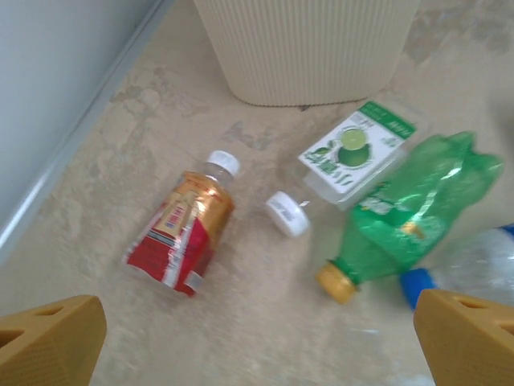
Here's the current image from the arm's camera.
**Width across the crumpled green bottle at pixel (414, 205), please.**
Something like 5.8 centimetres.

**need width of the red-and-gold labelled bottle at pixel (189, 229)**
5.6 centimetres or so.

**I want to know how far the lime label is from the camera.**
Close to 26.7 centimetres.

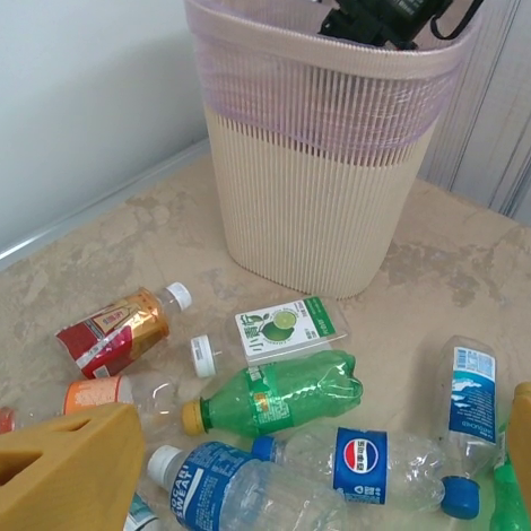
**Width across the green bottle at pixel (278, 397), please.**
Something like 5.7 centimetres.

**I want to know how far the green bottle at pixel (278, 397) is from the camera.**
Close to 37.9 centimetres.

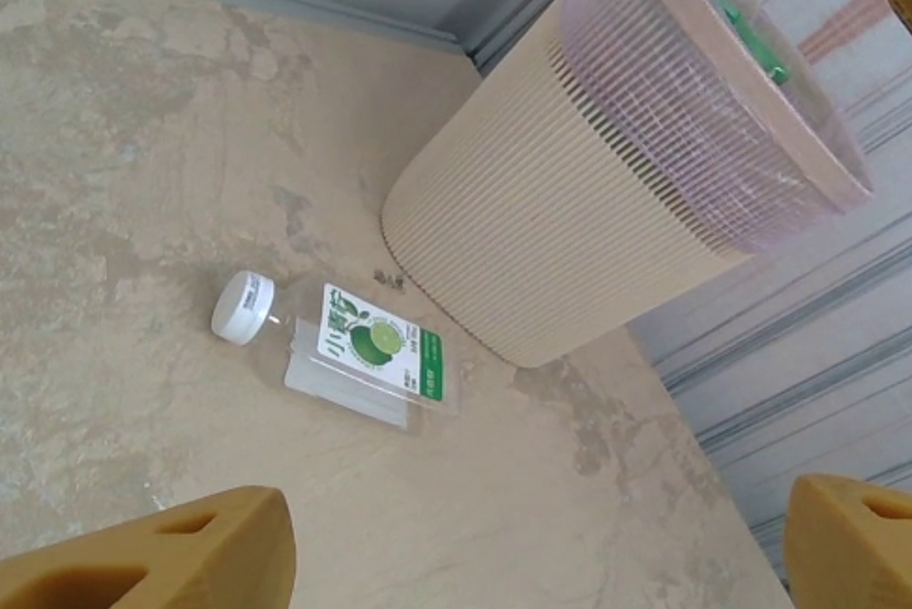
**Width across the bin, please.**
Something like 20.1 centimetres.

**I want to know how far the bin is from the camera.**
Close to 46.4 centimetres.

